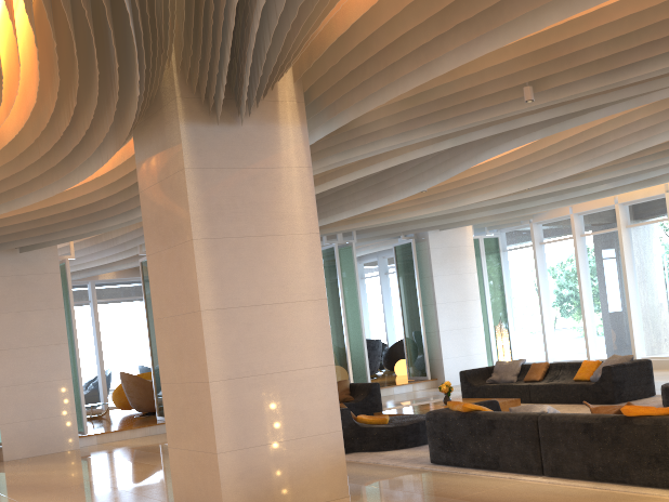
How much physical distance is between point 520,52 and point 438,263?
13071 millimetres

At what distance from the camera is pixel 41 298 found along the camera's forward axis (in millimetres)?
17335

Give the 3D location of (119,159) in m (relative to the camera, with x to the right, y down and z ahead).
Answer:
(-2.64, -1.12, 12.35)

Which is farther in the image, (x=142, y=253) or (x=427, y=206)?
(x=142, y=253)

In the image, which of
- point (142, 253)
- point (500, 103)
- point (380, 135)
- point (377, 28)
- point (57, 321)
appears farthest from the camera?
point (142, 253)

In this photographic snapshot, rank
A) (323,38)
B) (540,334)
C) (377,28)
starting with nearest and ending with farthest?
(377,28), (323,38), (540,334)

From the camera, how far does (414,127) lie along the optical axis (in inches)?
401

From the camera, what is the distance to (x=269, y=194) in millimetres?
8958

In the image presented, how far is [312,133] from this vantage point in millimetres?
9996

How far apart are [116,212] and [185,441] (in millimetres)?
6042

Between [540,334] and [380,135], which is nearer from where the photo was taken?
[380,135]

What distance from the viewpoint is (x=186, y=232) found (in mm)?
8653

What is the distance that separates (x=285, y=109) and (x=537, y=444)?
3886 millimetres

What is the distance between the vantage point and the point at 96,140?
31.5 feet

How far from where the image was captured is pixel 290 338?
29.1ft

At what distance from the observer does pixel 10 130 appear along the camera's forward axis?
10.5m

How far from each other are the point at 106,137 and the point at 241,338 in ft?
8.72

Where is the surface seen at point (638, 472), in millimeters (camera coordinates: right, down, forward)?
(2456, 1793, 7501)

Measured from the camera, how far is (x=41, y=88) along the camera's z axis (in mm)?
9632

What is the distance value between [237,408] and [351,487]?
1.67 m

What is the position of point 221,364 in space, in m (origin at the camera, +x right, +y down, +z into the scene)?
(-0.98, 0.99, 8.53)

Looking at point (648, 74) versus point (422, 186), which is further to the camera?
point (422, 186)

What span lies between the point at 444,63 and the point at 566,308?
14.7m
